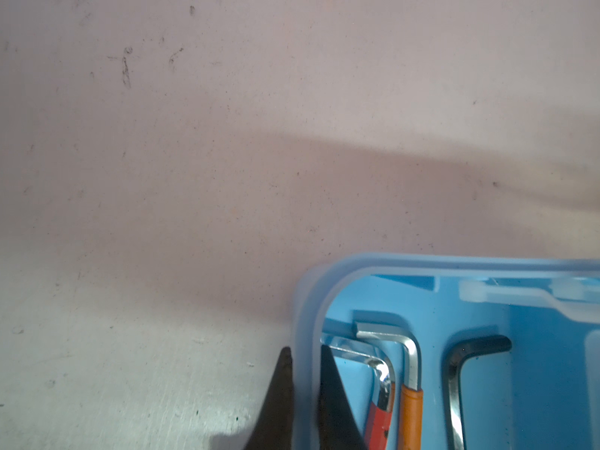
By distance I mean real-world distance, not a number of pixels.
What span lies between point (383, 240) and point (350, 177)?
0.042m

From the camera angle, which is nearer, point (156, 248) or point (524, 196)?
point (156, 248)

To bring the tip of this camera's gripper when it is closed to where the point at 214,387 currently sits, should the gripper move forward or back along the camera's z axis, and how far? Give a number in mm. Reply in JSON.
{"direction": "forward", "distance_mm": 42}

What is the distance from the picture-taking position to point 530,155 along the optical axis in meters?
0.179

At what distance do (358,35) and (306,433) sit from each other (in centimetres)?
20.1

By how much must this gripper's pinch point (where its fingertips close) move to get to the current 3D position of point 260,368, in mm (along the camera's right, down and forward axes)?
(-21, 25, 46)

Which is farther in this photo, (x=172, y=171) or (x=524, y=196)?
(x=524, y=196)

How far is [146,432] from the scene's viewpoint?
0.130 meters

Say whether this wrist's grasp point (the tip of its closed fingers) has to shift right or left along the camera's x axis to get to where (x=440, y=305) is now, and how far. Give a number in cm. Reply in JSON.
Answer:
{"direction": "right", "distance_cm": 8.9}

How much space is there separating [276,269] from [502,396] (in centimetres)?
16.4

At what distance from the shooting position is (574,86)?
7.54 inches

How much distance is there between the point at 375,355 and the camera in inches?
5.76

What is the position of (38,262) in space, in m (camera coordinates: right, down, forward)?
(-0.134, 0.018, 0.128)

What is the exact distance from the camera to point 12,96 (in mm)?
132

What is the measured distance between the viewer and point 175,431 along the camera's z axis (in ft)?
0.435

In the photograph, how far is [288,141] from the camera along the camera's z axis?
0.153 m

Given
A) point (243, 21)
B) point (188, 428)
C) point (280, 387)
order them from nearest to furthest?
point (280, 387) → point (188, 428) → point (243, 21)

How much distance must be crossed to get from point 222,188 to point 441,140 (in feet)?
0.479

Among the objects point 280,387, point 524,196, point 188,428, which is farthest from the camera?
point 524,196

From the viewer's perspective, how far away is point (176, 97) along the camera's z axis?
0.145m

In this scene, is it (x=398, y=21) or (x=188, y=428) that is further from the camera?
(x=398, y=21)

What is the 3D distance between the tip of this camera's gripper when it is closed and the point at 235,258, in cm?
6.8

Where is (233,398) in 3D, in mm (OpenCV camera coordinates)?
(-36, 88, 138)

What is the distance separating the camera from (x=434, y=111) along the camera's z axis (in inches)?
6.70

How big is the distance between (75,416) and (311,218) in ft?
0.501

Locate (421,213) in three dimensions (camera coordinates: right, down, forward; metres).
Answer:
(0.079, -0.007, 0.162)

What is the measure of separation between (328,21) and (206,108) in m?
0.097
